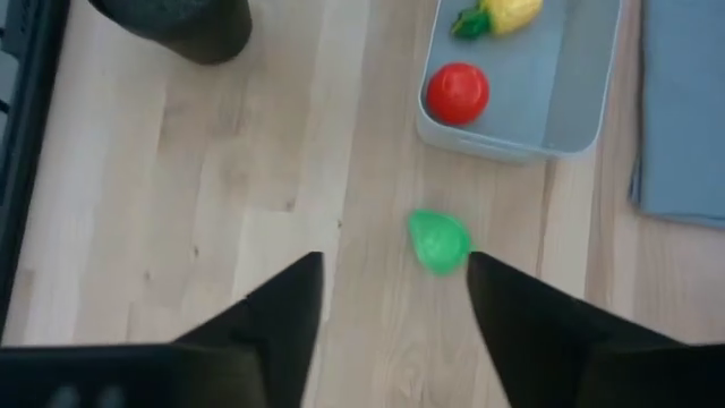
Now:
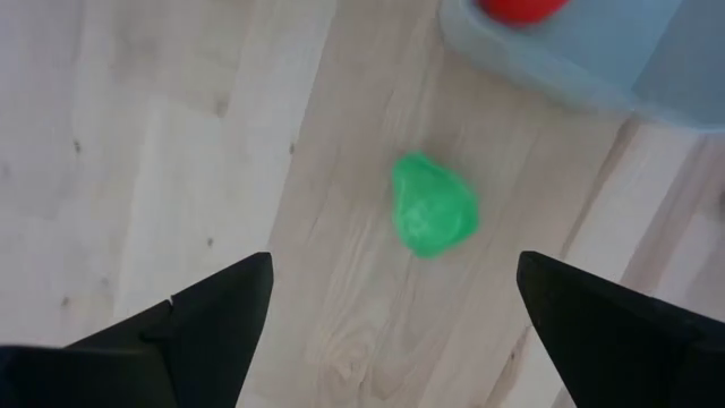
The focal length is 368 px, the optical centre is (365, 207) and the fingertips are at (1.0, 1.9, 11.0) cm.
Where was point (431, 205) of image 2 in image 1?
[438, 234]
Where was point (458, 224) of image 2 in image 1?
[458, 244]
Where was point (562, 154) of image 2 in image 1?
[514, 192]
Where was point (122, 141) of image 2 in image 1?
[226, 240]
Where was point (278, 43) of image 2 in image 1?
[320, 160]
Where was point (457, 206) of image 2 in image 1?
[455, 232]
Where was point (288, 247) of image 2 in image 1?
[346, 295]
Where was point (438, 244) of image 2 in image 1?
[450, 260]
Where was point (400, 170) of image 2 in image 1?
[413, 220]
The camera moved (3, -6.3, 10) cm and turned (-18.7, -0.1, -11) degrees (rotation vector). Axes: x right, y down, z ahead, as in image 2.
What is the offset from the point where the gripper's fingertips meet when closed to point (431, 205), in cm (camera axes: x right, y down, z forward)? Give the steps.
Same point in image 1: (438, 234)
Lens distortion: small
With the camera's turn undone = (438, 234) rotated by (18.7, 0.1, 11) degrees = (446, 127)
Shift in y = 127 - 205 = -78 px
Pixels from centre = 127 - 207 = -80 px
Depth = (focal length · move down - pixels from centre · move ahead) / shift = (368 · (-6.3) - (-80) · 10) / (-78) = (-2318.4 - (-800)) / (-78) = -1518.4 / (-78) = 19.5 cm
Right of the camera = (x - centre x) · depth / focal length = (431 - 365) · 19.5 / 368 = 3.5 cm
Down from the camera = (y - centre y) · depth / focal length = (205 - 207) · 19.5 / 368 = -0.1 cm
Offset = (right, down, depth) - fingertips = (3.5, -0.1, 19.5) - (1.0, 1.9, 11.0) = (2.5, -2.0, 8.5) cm
Between the fingers? no
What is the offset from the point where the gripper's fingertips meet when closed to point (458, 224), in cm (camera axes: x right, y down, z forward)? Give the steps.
Same point in image 1: (458, 244)
Lens distortion: small
With the camera's turn undone = (458, 244) rotated by (18.7, 0.1, 11) degrees = (463, 141)
Shift in y = 141 - 224 = -83 px
Pixels from centre = 141 - 207 = -66 px
Depth = (focal length · move down - pixels from centre · move ahead) / shift = (368 · (-6.3) - (-66) · 10) / (-83) = (-2318.4 - (-660)) / (-83) = -1658.4 / (-83) = 20.0 cm
Right of the camera = (x - centre x) · depth / focal length = (458 - 365) · 20.0 / 368 = 5.1 cm
Down from the camera = (y - centre y) · depth / focal length = (224 - 207) · 20.0 / 368 = 0.9 cm
Offset = (right, down, depth) - fingertips = (5.1, 0.9, 20.0) - (1.0, 1.9, 11.0) = (4.1, -1.0, 9.0) cm
Between the fingers? no
